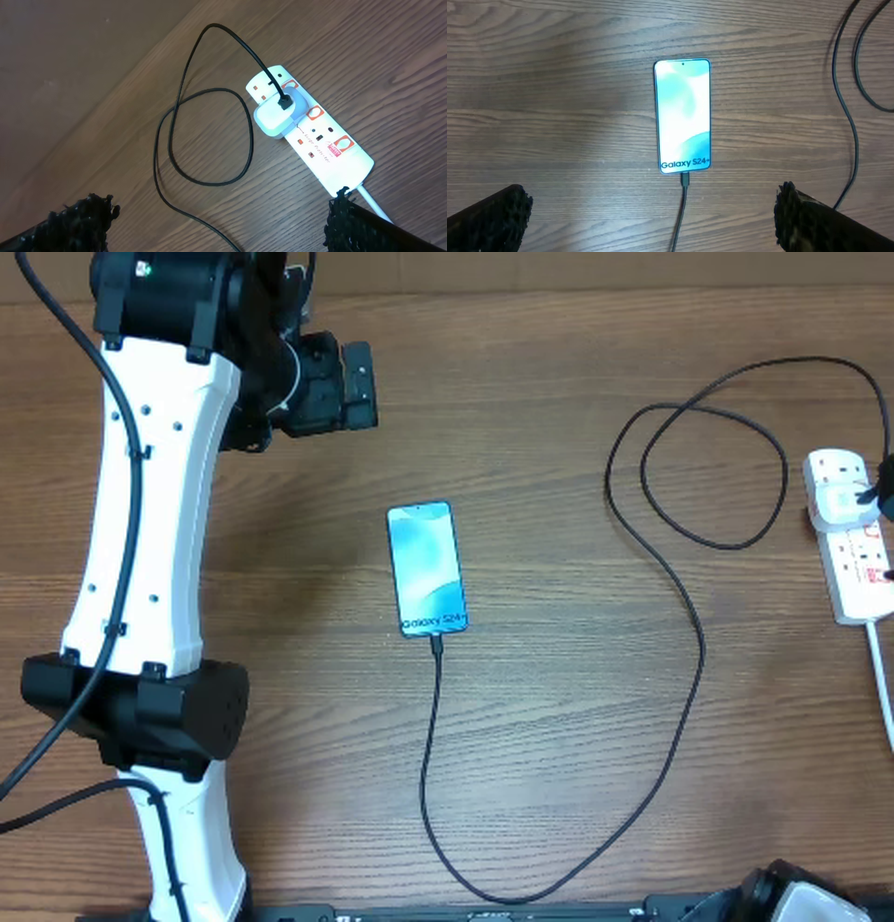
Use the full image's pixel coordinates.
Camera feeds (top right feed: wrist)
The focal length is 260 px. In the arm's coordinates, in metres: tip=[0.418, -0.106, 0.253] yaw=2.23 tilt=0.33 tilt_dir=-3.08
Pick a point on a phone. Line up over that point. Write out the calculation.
Phone: at (682, 115)
Where the gripper would land: (617, 97)
Error right in the picture ≈ 0.088 m
Error up in the picture ≈ -0.024 m
Picture right, in the arm's axes = (cos(yaw), sin(yaw)) = (cos(2.23), sin(2.23)) = (-0.612, 0.790)
Picture up, in the arm's axes = (-sin(yaw), cos(yaw)) = (-0.790, -0.612)
Move = error right × picture right + error up × picture up = 0.088 × (-0.612, 0.790) + (-0.024) × (-0.790, -0.612) = (-0.035, 0.084) m
Goal = tip + move = (0.418, -0.106) + (-0.035, 0.084) = (0.383, -0.022) m
Length of the move = √((-0.035)² + 0.084²) = 0.091 m
Already lined up (within 0.02 m)? 0.091 ≥ 0.02, so no
